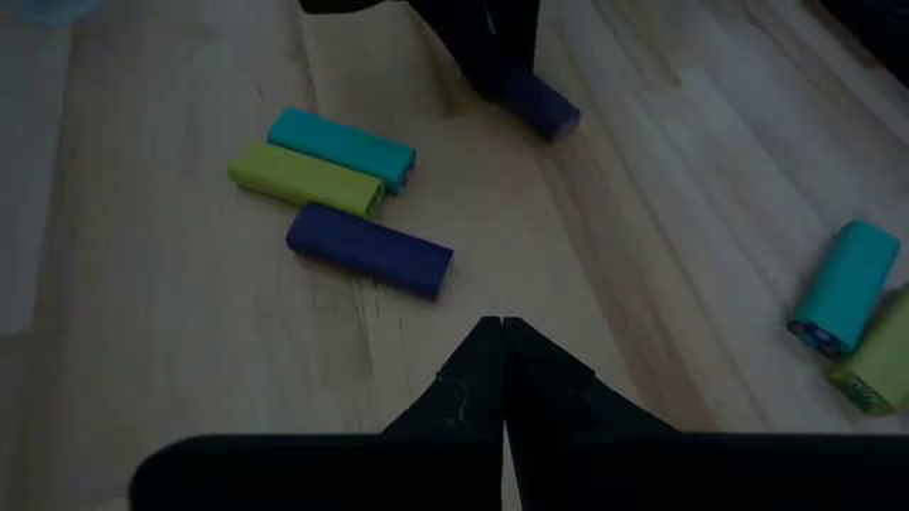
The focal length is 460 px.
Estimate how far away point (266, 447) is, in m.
0.034
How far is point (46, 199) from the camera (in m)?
0.233
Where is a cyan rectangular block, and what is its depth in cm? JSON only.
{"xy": [307, 134], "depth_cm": 24.5}
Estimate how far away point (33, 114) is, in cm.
25.9
